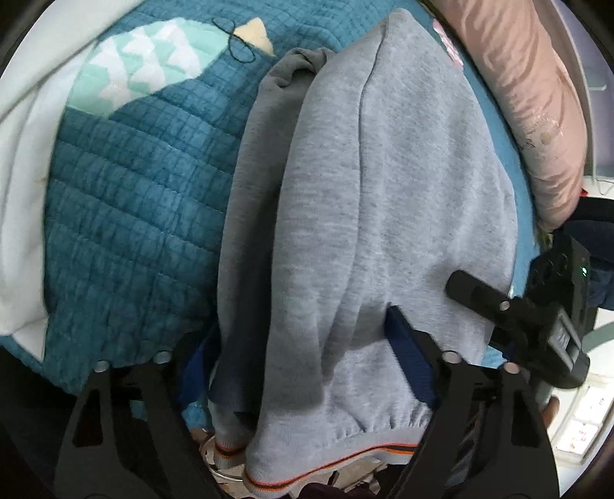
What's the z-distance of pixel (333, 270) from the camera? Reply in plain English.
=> Measured from the camera, pixel (333, 270) is 82 mm away.
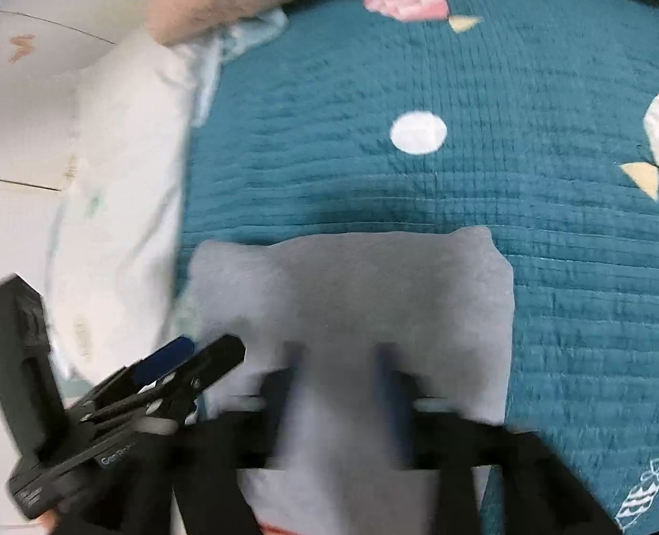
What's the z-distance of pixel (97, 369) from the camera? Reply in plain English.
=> Measured from the camera, pixel (97, 369) is 346 mm away.
